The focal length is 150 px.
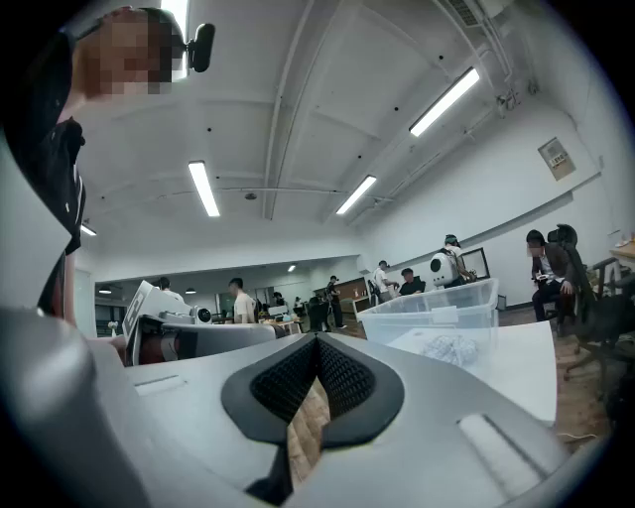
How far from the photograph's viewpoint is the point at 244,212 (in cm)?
355.6

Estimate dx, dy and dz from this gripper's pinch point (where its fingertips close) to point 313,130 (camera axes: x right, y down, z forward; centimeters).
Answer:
(-6.6, -195.4, 177.4)

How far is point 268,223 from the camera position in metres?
3.846

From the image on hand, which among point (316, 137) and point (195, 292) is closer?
point (316, 137)

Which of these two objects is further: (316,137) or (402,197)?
(402,197)

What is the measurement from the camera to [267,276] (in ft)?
18.114

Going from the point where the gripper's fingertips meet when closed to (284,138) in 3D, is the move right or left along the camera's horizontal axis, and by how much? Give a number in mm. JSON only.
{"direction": "left", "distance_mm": 499}

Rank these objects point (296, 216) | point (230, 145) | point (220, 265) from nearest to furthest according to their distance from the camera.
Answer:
point (230, 145), point (220, 265), point (296, 216)

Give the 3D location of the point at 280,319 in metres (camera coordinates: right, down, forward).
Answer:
(-0.802, 1.374, 3.009)

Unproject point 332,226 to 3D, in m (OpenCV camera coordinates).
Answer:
(0.468, -0.905, 4.591)

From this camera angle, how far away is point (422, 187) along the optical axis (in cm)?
274.0

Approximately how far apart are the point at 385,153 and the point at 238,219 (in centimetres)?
358.5

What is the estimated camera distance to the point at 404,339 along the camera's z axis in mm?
532

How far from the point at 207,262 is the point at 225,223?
1061 millimetres

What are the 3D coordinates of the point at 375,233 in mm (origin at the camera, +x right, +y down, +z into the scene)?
(1726, -662, 4289)

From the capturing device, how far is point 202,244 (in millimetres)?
3094

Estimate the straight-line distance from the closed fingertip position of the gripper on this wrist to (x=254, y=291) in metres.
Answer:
5.787

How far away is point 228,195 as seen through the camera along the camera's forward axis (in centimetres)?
283.7

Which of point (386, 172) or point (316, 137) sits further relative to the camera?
point (386, 172)

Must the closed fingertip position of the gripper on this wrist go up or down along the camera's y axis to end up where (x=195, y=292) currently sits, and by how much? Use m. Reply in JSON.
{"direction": "down", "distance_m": 1.517}

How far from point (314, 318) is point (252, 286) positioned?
11.927ft

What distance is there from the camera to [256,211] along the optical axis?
3.647 meters

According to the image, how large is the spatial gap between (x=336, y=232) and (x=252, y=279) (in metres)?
3.499

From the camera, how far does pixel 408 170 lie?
101.31 inches

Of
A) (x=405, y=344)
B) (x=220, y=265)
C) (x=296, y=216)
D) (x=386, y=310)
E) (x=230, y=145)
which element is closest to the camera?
(x=405, y=344)

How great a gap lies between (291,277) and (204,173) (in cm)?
473.0

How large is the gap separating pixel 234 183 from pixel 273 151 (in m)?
1.057
